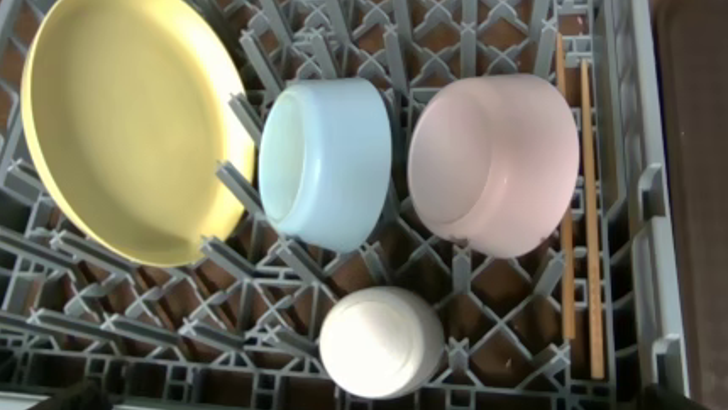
Need depth of the yellow plate at x=131, y=117 from the camera. 0.360 m
Taking depth into account, what's the distance between the light blue bowl at x=324, y=161 and the yellow plate at x=131, y=117? 0.140 m
Could you estimate how far the chopsticks at x=593, y=238 is from the camera? 0.371 m
What is the distance between the camera and the small white round cup at x=381, y=344? 0.289 m
